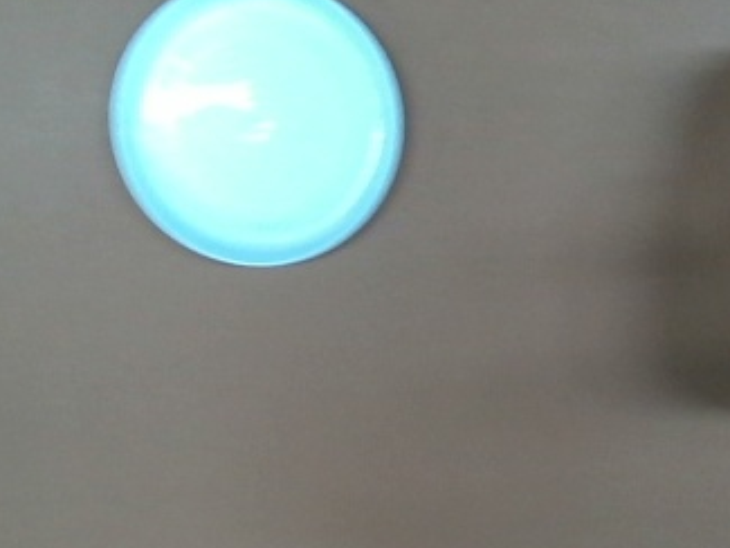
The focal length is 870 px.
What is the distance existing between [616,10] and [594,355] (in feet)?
0.778

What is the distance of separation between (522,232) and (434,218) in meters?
0.062

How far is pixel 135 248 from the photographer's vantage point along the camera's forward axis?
60.7 cm

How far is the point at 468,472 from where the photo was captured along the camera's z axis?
0.624m

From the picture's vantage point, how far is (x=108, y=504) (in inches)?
24.82

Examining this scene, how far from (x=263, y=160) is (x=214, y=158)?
3.3 centimetres

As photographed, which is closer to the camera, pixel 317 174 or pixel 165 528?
pixel 317 174

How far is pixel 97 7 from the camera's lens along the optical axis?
0.587 meters

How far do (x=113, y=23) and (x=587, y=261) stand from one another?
13.98 inches

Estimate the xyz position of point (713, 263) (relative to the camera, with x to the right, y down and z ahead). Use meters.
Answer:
(0.246, -0.007, 0.602)

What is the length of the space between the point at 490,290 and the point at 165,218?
0.742ft

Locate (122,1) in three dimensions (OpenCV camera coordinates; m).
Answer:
(-0.157, -0.177, 0.586)

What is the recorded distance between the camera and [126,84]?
58.2cm

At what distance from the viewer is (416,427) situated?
0.620 m

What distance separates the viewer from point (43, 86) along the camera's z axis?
594mm

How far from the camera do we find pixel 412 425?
2.034ft

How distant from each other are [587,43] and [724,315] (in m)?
0.214

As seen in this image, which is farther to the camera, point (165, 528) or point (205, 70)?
point (165, 528)

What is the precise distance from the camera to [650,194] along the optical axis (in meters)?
0.597

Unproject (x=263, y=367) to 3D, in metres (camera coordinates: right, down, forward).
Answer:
(-0.070, 0.066, 0.616)
